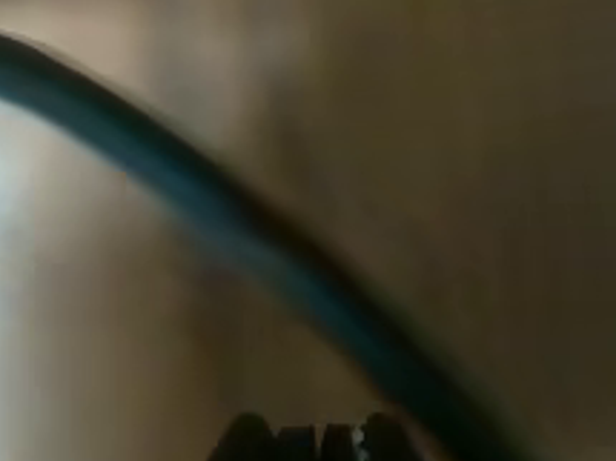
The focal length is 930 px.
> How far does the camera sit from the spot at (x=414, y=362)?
Approximately 12.1 centimeters
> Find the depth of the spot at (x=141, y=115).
Approximately 10.7 centimeters
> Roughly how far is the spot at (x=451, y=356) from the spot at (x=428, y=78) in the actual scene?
Approximately 3.6 centimeters
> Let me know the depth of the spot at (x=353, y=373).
Approximately 12.0 centimeters
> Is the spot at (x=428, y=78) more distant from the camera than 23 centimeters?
No
